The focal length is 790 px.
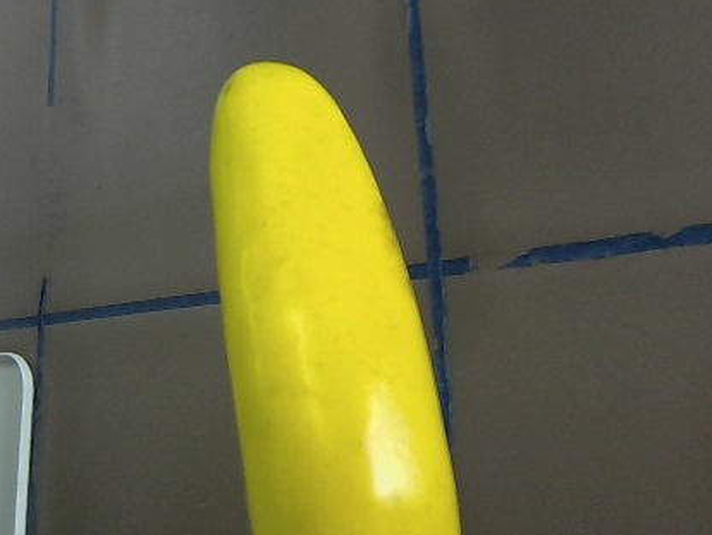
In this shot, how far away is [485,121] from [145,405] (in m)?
0.340

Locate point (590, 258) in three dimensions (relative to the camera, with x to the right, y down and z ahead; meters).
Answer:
(0.125, -0.005, 0.438)

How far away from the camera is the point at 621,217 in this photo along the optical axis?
43.0cm

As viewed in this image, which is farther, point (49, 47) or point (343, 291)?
point (49, 47)

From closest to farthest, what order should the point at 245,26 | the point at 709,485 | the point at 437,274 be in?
the point at 709,485
the point at 437,274
the point at 245,26

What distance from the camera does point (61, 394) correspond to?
678mm

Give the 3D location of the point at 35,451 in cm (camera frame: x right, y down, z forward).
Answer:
(-28.1, 16.2, 68.9)

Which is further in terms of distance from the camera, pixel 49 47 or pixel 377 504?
pixel 49 47

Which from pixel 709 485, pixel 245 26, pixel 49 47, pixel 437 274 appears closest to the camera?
pixel 709 485

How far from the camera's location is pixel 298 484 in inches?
5.07

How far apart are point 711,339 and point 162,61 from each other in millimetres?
467

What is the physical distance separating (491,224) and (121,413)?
1.123ft

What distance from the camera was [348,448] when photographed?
12.8 centimetres

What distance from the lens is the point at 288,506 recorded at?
0.129 metres

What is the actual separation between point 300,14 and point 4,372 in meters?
0.432

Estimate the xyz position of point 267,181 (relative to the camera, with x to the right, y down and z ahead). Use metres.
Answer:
(-0.017, -0.017, 0.156)

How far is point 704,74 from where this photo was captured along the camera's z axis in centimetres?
41.5

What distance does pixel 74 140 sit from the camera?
71.0 cm

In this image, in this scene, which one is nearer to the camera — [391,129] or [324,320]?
[324,320]

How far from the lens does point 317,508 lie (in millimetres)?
127

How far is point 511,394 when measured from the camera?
0.454 metres

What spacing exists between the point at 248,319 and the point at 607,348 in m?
0.324

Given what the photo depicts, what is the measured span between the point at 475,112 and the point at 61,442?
1.462ft
